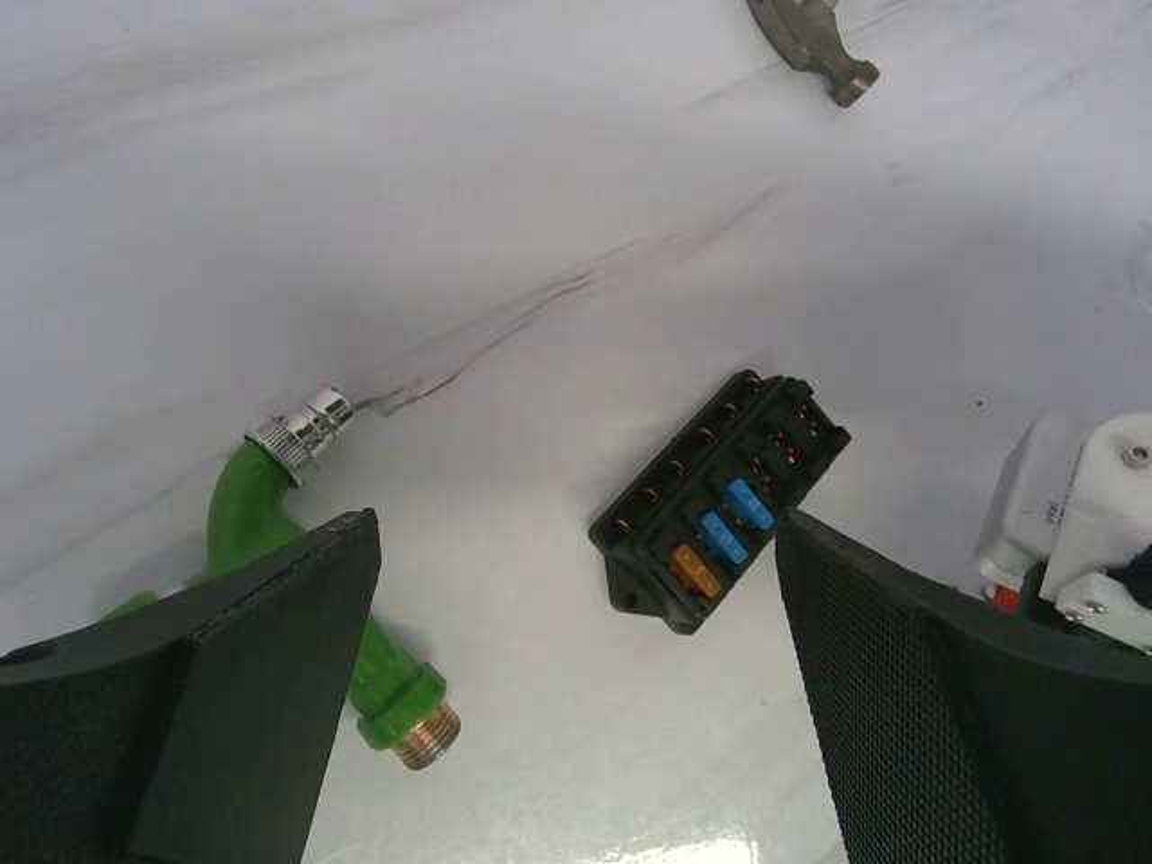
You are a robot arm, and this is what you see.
What's the span of the fuse box at pixel x=720, y=501 along its longest direction?
11 centimeters
How wide is the fuse box at pixel x=720, y=501 where the fingers would close on it?
5 centimeters
Depth estimate for the fuse box at pixel x=720, y=501, please.
24 centimeters
